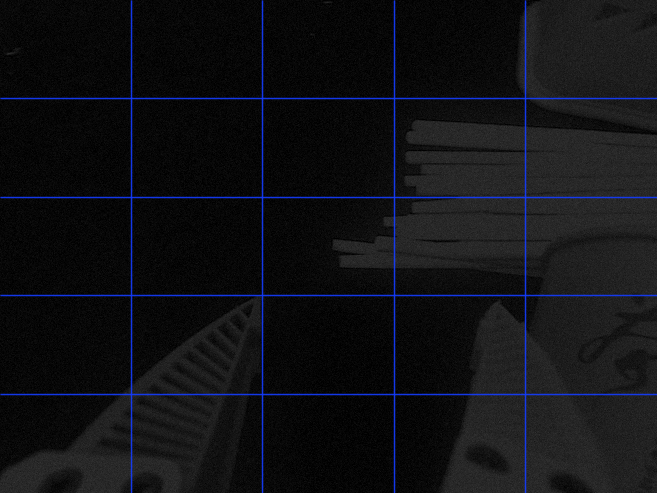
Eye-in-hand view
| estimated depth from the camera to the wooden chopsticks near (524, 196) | 18.7 cm |
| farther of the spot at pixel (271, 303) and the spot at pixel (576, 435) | The spot at pixel (271, 303) |
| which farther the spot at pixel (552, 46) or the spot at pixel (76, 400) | The spot at pixel (552, 46) |
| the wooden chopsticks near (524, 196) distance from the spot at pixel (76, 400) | 18.2 cm |
